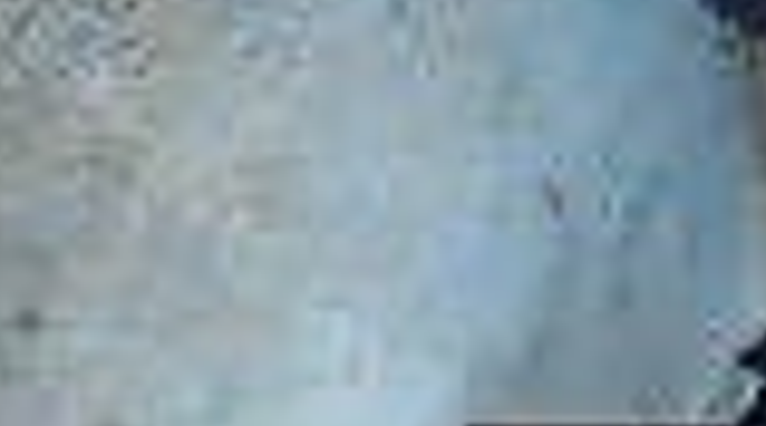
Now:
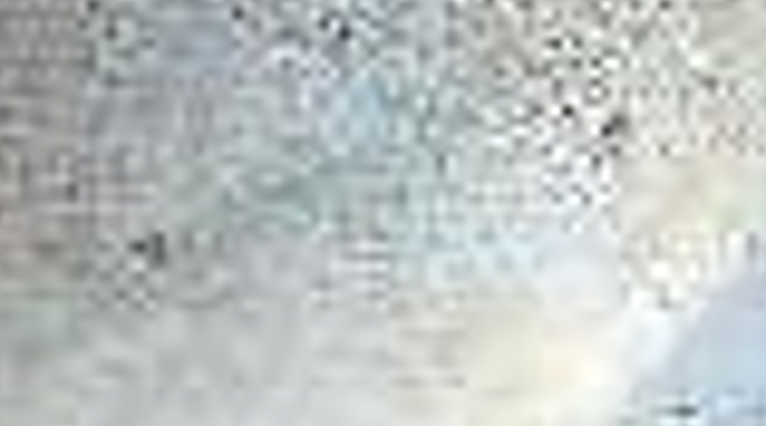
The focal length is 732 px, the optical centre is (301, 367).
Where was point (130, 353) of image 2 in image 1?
out of view
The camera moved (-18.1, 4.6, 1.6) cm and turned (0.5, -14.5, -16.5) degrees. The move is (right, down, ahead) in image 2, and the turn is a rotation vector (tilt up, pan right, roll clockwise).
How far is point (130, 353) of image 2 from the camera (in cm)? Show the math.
Match in image 1: out of view, so can't triangulate
Depth ≈ 10.7 cm
